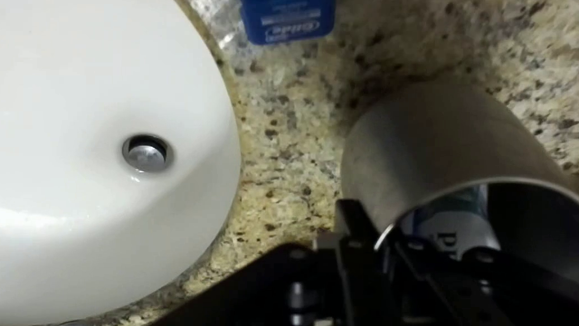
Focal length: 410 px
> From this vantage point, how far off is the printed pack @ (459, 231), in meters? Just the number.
0.152
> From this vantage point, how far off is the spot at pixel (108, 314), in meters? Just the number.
0.361
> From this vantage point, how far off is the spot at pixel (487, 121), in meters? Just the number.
0.161
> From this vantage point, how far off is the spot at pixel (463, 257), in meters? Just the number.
0.124
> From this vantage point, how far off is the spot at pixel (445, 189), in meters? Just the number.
0.133
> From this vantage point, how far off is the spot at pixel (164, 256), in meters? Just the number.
0.321
